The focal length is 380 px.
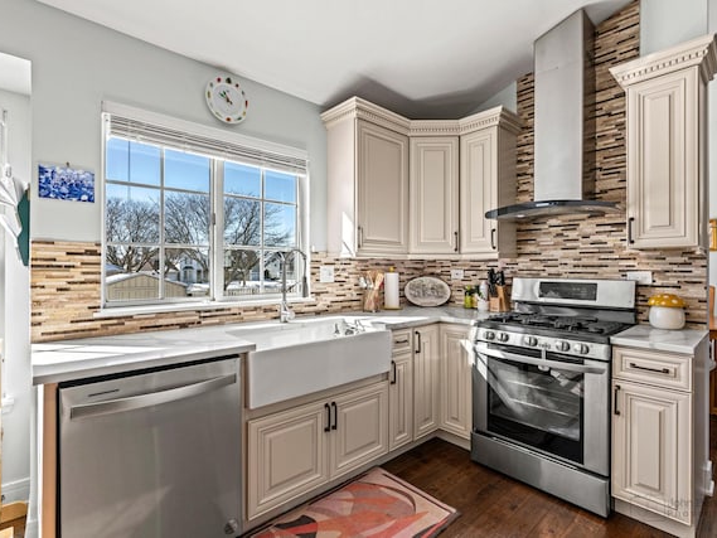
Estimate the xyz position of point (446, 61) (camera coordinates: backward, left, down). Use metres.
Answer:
(-2.73, -0.64, -1.50)

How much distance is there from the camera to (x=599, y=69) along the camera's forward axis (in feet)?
8.58

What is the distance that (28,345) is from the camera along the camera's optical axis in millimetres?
2103

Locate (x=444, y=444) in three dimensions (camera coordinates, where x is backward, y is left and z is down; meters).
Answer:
(-2.73, -0.62, 1.26)

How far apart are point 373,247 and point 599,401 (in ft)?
5.46

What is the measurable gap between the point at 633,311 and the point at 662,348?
2.19 ft

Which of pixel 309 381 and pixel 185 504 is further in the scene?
pixel 309 381

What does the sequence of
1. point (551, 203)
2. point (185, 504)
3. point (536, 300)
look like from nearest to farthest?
point (185, 504) < point (551, 203) < point (536, 300)

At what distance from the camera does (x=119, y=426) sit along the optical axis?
4.72 feet

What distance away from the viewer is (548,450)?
2123 millimetres

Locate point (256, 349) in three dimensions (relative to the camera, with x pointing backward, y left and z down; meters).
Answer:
(-1.84, 0.49, 0.39)

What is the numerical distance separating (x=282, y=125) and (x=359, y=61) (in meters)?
0.68

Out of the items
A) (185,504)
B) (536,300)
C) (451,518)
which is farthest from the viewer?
(536,300)

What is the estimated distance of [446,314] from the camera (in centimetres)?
279

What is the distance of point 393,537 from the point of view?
1.79 meters

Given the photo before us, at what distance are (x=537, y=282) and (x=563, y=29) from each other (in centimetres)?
174

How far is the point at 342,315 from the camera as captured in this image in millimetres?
2792

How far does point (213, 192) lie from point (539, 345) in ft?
7.08

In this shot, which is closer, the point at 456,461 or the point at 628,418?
the point at 628,418

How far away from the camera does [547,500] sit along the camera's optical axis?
81.5 inches

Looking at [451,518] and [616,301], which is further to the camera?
[616,301]

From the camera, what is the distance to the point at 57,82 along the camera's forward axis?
1829 mm

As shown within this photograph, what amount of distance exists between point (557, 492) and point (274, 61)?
9.87 ft
